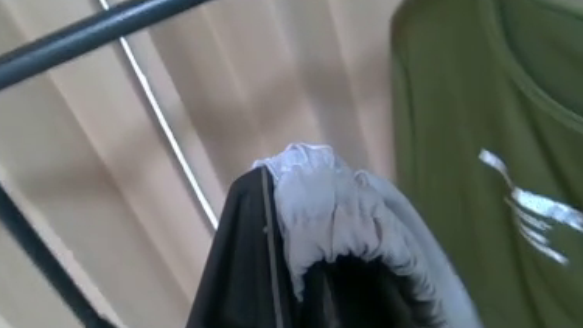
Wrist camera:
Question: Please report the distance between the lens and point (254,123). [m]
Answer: It's roughly 0.60 meters from the lens.

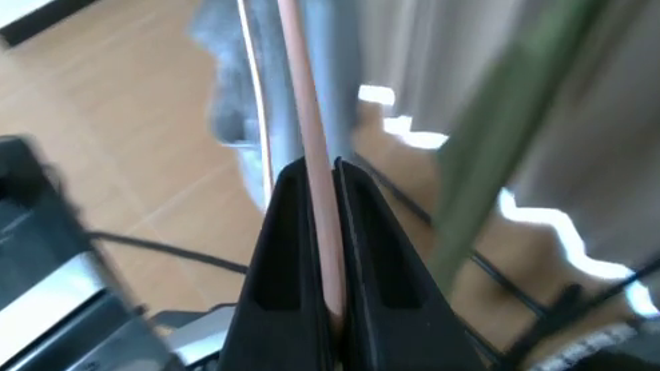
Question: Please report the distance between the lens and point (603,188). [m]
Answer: It's roughly 0.89 meters from the lens.

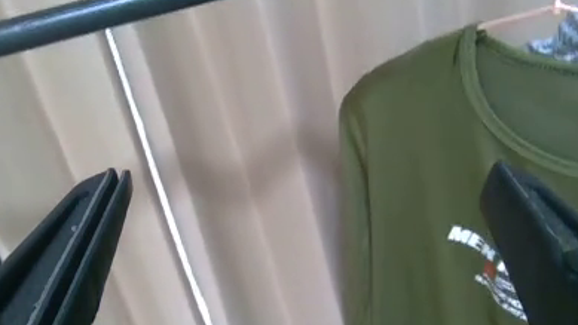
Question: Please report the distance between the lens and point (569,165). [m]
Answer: It's roughly 0.35 meters from the lens.

